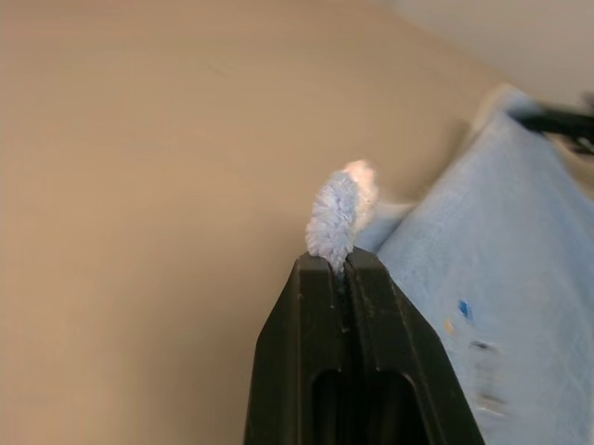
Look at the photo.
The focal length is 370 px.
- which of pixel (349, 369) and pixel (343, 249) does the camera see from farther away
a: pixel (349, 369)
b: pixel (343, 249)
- b
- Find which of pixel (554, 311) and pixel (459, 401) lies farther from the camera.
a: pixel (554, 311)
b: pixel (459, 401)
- a
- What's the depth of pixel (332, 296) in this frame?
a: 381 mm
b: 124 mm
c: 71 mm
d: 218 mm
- c
